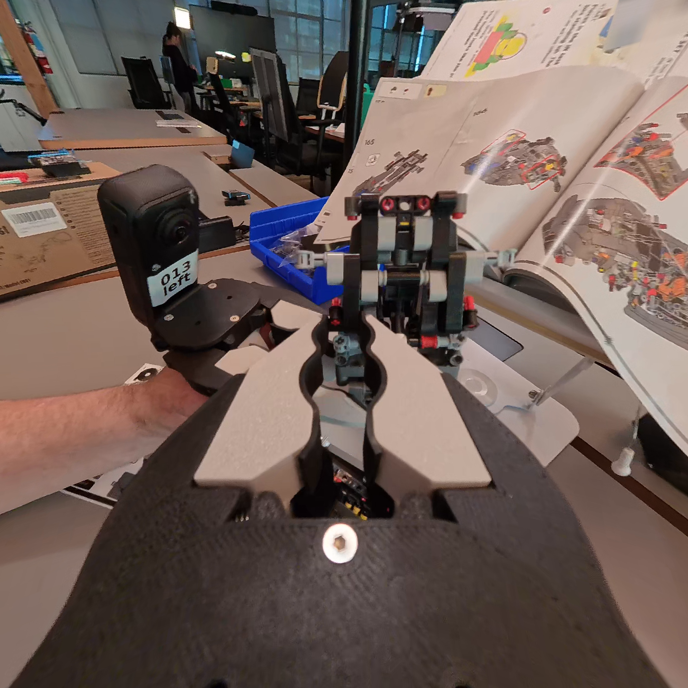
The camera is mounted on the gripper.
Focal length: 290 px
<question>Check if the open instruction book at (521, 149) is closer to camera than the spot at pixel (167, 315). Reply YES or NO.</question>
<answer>NO</answer>
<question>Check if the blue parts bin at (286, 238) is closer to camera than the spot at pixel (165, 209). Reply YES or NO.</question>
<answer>NO</answer>
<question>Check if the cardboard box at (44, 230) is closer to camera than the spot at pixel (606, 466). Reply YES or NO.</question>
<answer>NO</answer>
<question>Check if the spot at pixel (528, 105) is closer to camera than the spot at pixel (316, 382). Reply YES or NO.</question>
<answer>NO</answer>
